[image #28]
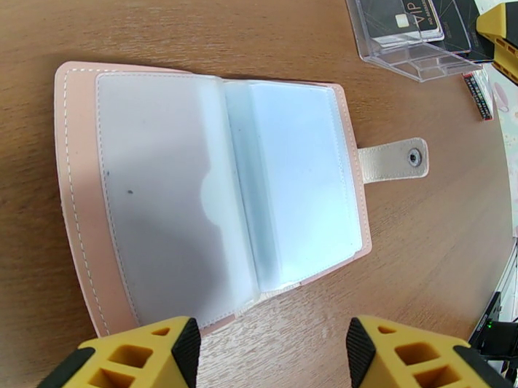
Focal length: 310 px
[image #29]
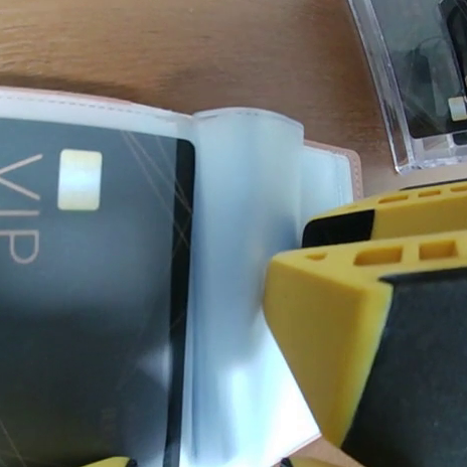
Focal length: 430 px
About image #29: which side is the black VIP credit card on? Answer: left
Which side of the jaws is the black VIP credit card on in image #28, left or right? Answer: right
